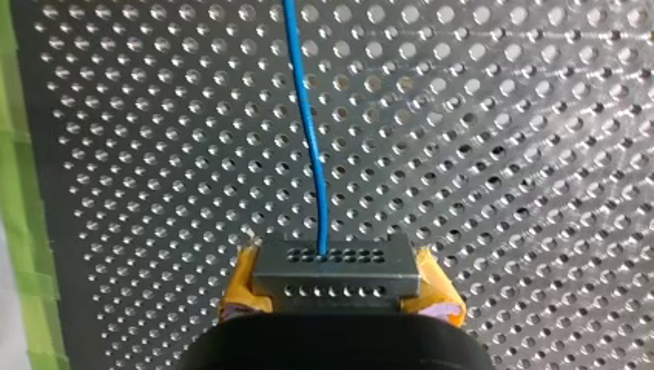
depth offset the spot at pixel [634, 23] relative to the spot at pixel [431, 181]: -59 millimeters
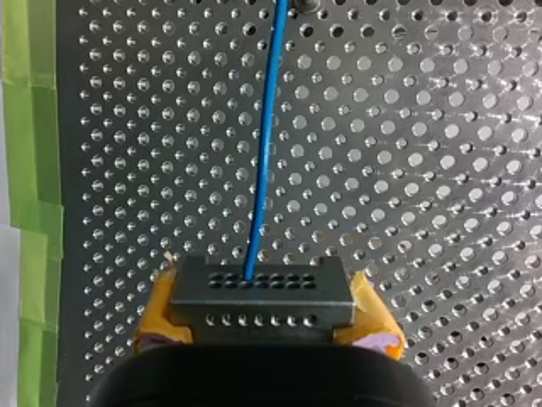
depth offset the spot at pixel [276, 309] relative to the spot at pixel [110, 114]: -281 millimeters
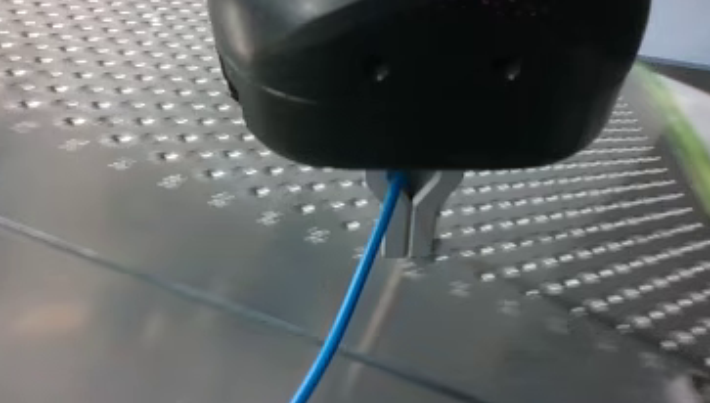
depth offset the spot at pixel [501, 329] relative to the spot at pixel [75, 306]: 52 millimeters
